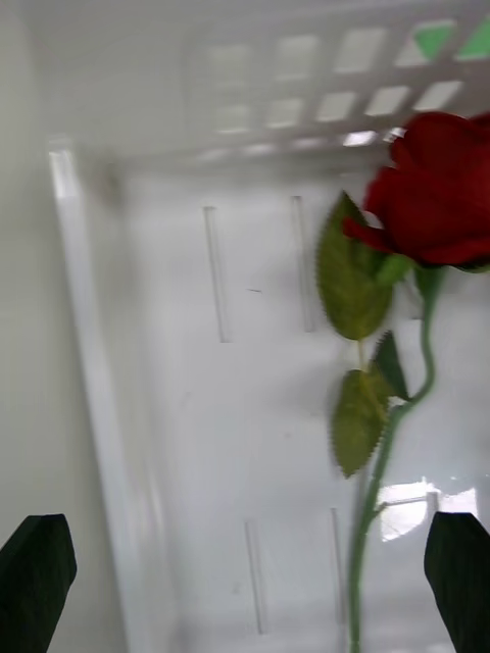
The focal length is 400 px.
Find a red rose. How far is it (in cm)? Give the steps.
Pixel: (438, 189)
Edge pixels: (416, 115), (416, 262)
Size in pixels = 262 - 115 = 147 px
Actual size ≈ 6.0 cm
Depth = focal length * actual size / size in pixels = 400 * 6.0 / 147 = 16.3 cm
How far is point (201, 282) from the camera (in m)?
0.22
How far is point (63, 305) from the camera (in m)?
0.23
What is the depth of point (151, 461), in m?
0.23
